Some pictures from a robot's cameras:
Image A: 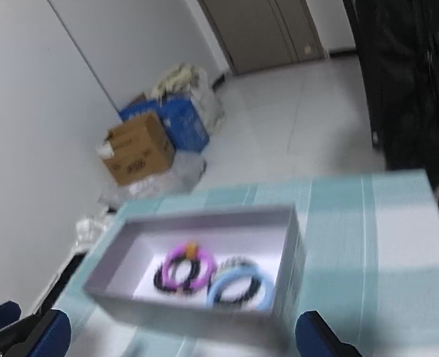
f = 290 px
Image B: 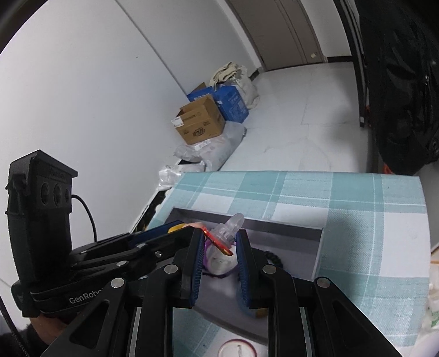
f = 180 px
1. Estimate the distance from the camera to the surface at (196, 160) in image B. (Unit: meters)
1.12 metres
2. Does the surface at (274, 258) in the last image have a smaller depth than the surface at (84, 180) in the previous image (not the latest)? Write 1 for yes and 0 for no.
1
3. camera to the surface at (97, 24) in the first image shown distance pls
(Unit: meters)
1.29 metres
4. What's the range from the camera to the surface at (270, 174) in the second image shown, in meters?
0.27 metres
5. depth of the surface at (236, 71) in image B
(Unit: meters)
1.19 metres
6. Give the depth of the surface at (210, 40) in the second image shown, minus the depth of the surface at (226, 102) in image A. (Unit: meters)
-0.66 metres
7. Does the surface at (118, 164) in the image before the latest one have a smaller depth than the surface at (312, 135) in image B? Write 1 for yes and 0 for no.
0
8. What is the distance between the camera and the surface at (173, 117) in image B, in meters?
1.16 metres
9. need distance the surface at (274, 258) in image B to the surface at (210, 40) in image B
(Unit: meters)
1.89 metres
